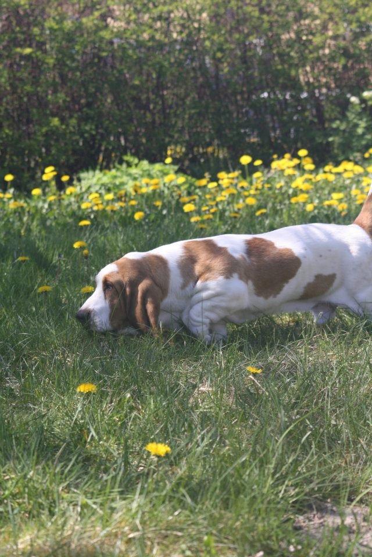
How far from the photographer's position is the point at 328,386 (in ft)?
9.69

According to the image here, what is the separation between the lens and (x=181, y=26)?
8047 millimetres

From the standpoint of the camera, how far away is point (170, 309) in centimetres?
366

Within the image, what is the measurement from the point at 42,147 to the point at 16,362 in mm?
4702

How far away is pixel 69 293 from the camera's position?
4145mm

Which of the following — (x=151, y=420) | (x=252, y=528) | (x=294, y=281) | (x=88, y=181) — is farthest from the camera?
(x=88, y=181)

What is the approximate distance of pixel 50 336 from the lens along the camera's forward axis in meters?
3.62

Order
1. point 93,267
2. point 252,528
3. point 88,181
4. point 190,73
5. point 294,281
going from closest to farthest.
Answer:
point 252,528, point 294,281, point 93,267, point 88,181, point 190,73

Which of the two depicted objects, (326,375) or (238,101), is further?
(238,101)

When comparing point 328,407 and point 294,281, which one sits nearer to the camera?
point 328,407

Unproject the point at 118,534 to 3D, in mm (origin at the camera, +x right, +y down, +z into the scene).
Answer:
(-196, 742, 2090)

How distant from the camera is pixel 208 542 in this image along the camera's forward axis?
202cm

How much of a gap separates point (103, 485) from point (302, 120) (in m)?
6.93

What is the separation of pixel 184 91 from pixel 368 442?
6.20 meters

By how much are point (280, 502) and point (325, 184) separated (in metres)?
4.71

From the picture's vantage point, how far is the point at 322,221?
17.6ft

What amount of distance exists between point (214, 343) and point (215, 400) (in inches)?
25.6

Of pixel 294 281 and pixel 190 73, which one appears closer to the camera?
pixel 294 281

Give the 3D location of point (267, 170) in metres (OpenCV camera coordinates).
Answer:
(0.87, -1.16, 7.75)

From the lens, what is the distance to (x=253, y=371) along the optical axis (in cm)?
302

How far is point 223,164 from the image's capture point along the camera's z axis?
8117 mm

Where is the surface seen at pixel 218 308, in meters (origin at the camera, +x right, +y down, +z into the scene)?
(0.16, 0.15, 3.58)

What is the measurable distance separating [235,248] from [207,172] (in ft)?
13.9
